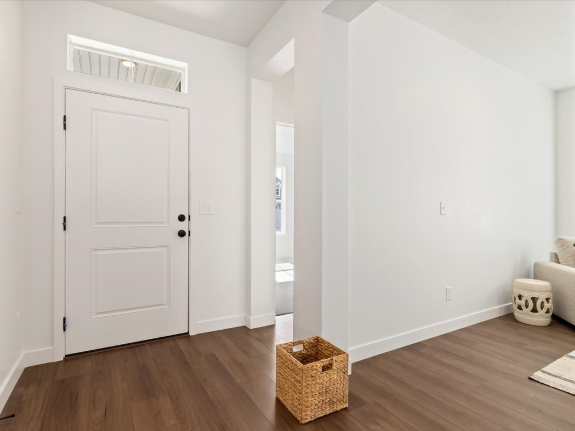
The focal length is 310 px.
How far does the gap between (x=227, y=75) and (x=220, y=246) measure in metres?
1.65

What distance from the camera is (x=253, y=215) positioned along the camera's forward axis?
10.1ft

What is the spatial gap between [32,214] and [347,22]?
2577 millimetres

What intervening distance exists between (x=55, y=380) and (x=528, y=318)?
13.3ft

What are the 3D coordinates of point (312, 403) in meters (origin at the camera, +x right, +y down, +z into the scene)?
(0.13, 0.98, 1.63)

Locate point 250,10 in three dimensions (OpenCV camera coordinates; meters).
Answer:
(-0.30, -1.67, 2.55)

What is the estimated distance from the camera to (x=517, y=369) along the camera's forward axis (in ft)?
7.20

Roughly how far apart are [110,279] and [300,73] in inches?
85.5

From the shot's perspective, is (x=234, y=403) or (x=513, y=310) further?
(x=513, y=310)

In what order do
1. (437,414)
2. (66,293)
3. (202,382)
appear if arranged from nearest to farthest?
(437,414) → (202,382) → (66,293)

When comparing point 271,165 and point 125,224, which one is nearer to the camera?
point 125,224

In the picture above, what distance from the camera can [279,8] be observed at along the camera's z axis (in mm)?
2531

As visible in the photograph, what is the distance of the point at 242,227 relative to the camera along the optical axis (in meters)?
3.14

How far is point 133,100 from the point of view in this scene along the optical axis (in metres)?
2.61

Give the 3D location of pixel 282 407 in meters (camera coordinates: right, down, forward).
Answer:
(-0.03, 1.07, 1.76)

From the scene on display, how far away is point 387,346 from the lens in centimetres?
246

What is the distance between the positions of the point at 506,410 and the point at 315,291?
1222 millimetres

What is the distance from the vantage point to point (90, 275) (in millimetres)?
2456

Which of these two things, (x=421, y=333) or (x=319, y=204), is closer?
(x=319, y=204)

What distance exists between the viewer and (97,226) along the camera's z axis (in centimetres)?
248

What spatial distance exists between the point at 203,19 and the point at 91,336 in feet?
8.95

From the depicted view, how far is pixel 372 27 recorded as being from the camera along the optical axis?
7.79 ft

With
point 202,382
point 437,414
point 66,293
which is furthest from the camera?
point 66,293
